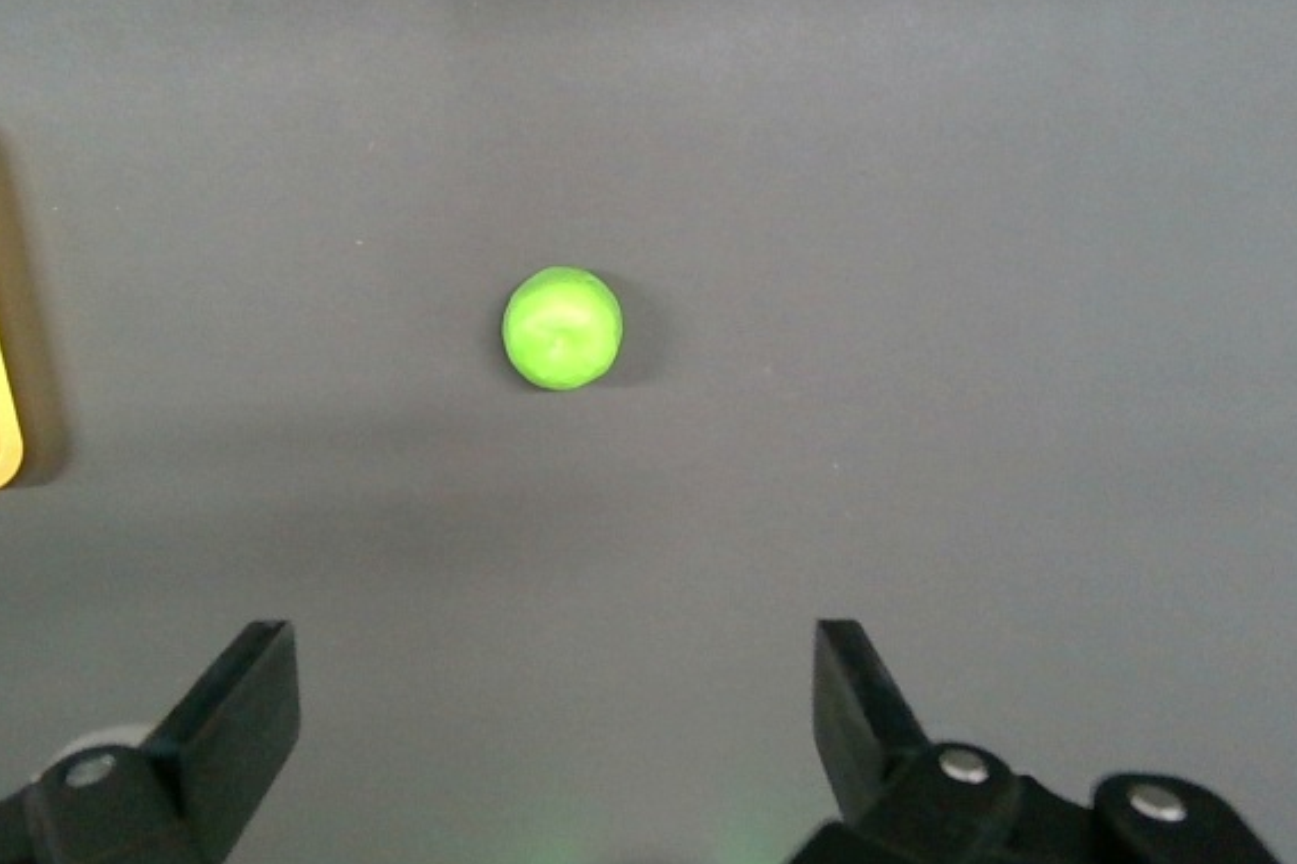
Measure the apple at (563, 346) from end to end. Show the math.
Physical size ~ 7.8 cm
Opposite edges: (563, 267), (563, 390)
Size in pixels = 390 - 267 = 123 px
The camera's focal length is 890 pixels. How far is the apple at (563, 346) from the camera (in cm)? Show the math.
Depth = focal length * physical size / size in pixels = 890 * 7.8 / 123 = 56.4 cm
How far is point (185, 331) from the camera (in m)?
0.61
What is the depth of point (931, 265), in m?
0.60
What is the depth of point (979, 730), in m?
0.68
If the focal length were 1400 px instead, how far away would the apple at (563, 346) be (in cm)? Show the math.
Depth = focal length * physical size / size in pixels = 1400 * 7.8 / 123 = 88.8 cm
